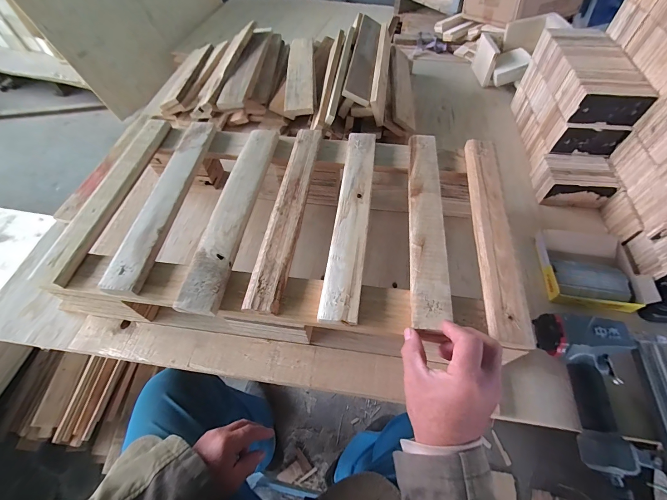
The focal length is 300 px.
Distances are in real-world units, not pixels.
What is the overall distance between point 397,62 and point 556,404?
33.54 inches

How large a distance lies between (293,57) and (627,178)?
778 mm

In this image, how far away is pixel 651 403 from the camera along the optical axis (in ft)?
1.37

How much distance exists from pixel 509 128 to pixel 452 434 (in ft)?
2.49

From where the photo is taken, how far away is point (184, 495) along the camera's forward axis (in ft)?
1.19

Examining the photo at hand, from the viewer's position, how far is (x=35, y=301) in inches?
21.77

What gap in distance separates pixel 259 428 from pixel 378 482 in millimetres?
197

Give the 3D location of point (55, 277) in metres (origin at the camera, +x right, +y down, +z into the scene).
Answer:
(-0.385, 0.039, 0.420)

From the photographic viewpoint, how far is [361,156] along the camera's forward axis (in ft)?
1.73

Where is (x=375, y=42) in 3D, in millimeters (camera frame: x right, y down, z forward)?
(104, -520, 760)

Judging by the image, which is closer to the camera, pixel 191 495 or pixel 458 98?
pixel 191 495

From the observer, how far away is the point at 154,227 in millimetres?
456

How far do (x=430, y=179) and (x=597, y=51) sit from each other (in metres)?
0.49

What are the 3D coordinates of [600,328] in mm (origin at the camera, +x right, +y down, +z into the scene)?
(380, 111, 432)

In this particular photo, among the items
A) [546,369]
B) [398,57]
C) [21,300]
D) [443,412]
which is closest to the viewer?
[443,412]

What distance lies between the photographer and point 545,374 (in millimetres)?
467

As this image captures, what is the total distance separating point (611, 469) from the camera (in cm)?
37.7

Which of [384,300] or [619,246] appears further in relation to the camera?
[619,246]

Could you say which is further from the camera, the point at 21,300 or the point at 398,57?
the point at 398,57

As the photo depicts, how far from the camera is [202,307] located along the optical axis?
1.247ft

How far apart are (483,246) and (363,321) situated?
0.642 feet

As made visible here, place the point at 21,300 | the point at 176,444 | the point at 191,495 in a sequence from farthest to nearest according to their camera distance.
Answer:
the point at 21,300, the point at 176,444, the point at 191,495

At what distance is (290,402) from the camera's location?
3.296 feet
